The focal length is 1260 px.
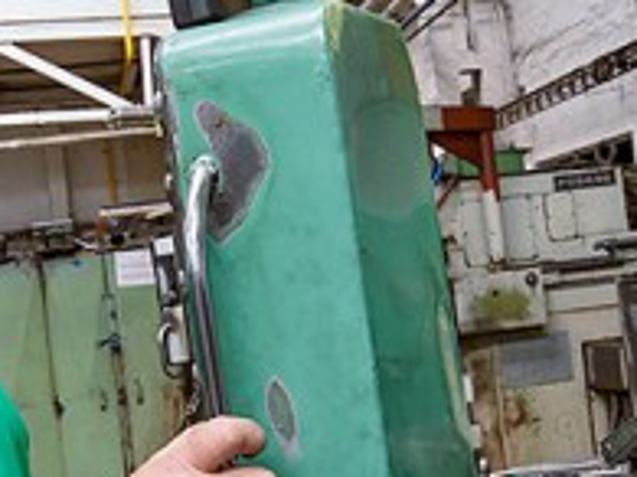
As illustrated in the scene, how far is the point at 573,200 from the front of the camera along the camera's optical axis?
14.7 ft

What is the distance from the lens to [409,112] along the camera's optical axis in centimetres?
92

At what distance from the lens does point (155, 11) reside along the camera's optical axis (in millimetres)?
5291

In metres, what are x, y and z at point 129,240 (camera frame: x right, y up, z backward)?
(-0.79, -0.01, -5.21)

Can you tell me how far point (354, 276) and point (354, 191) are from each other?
2.1 inches

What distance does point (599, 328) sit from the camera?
14.7 feet

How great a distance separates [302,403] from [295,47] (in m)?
0.22

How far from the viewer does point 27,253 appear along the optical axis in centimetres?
519

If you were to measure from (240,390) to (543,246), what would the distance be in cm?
377

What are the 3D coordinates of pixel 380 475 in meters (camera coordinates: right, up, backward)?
(0.04, -0.14, -0.76)

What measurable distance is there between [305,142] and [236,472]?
0.20m

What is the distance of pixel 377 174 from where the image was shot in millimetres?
820

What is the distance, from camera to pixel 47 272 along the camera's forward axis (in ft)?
17.0

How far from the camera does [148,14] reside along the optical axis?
17.3 ft

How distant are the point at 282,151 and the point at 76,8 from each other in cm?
465

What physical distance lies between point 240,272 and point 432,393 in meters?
0.16

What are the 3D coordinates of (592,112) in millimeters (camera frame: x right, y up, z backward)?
(1134, 518, -5320)

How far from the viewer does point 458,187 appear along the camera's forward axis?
4.38m
